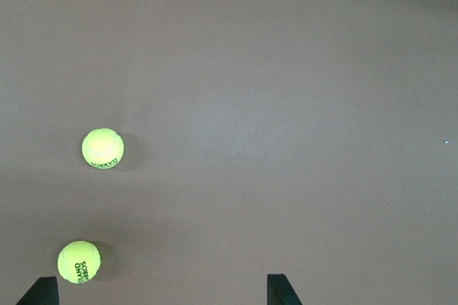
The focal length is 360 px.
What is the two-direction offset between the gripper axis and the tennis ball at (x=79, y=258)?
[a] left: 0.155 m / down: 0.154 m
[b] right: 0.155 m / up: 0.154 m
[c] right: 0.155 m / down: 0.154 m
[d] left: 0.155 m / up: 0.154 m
a
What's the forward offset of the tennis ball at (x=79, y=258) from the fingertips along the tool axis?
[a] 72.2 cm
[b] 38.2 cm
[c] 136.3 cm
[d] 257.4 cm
b
